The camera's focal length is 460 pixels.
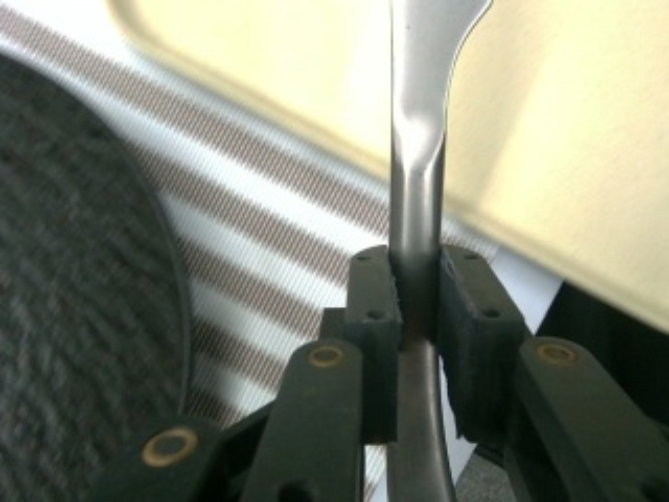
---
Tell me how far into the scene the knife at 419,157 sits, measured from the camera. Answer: Somewhere near 9.1 cm.
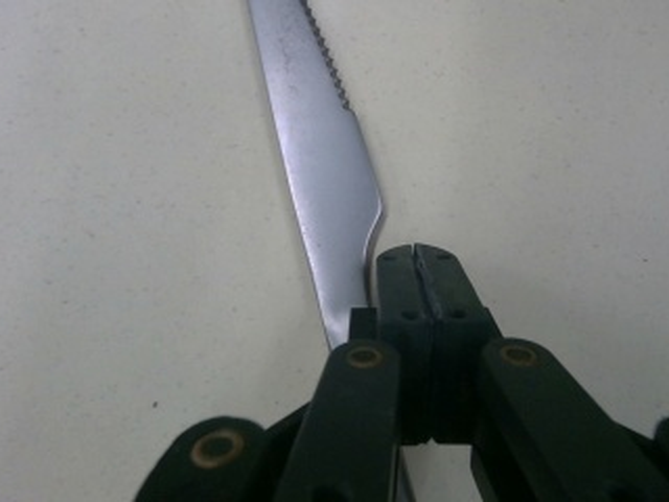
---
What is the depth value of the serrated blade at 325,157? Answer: Somewhere near 12.0 cm.
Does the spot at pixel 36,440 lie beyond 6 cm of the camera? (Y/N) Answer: Y
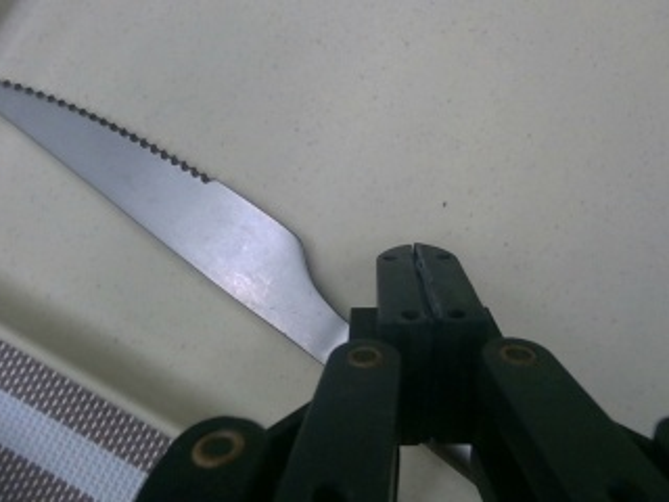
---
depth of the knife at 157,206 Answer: It's 12.4 cm away.
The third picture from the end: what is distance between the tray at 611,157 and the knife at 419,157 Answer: I get 11.1 cm.
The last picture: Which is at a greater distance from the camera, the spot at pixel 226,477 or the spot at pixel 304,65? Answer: Looks like the spot at pixel 304,65.
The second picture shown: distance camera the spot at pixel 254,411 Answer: About 11.3 cm.
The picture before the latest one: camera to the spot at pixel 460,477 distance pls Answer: I'd estimate 9.9 cm.
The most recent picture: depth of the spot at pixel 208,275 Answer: Estimated at 12.0 cm.
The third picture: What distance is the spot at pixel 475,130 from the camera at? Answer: The depth is 11.8 cm.
